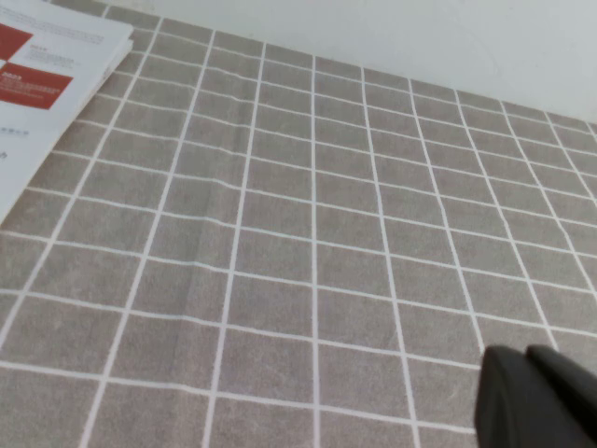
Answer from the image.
1. Find the distance between point 236,401 and the camera. [cm]
In camera coordinates, point 236,401 has a depth of 26.1 cm.
2. Estimate the camera's range to point 298,304. [cm]
In camera coordinates, point 298,304 has a depth of 31.4 cm.
3. How far does the camera sit from point 499,175 (cm)?
The photo places point 499,175 at a depth of 47.2 cm.
4. I'd like to know which is nearer the camera: point 137,322 or point 239,15.
Between point 137,322 and point 239,15, the one that comes first in depth is point 137,322.
5. Give an estimate of the distance between point 499,175 and point 36,357. [cm]
The real-world distance between point 499,175 and point 36,357 is approximately 37.3 cm.
